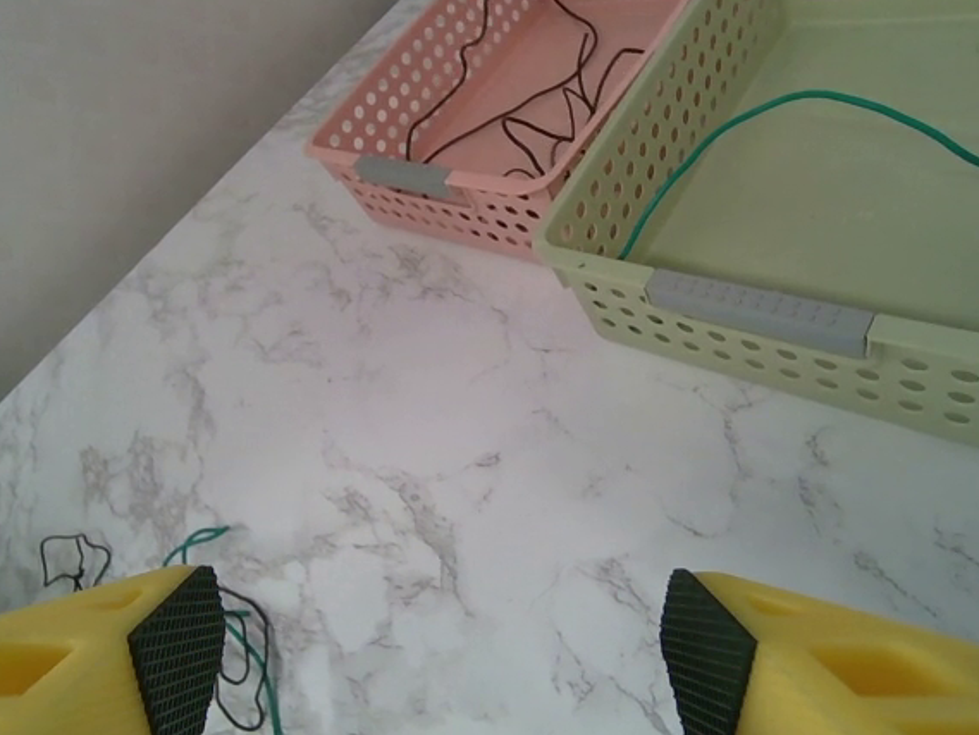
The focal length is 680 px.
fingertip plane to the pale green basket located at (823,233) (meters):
0.265
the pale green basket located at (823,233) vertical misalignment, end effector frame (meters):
down 0.028
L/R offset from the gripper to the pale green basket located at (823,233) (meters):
right 0.192
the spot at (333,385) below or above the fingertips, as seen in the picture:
above
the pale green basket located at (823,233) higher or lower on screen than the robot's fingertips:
higher
